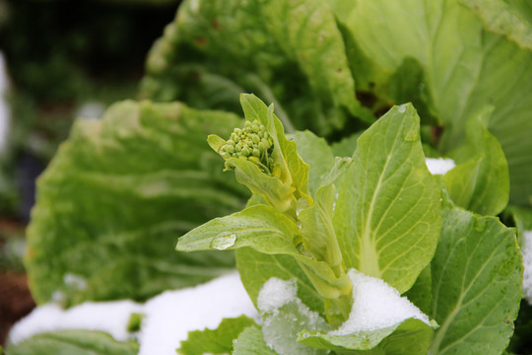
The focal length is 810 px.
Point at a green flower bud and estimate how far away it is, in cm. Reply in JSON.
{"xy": [249, 146], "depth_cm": 37.8}
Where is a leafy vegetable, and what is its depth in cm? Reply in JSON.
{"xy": [128, 204], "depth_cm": 61.8}
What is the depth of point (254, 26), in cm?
53.5
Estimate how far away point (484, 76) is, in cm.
49.8
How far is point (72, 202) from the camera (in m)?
0.618
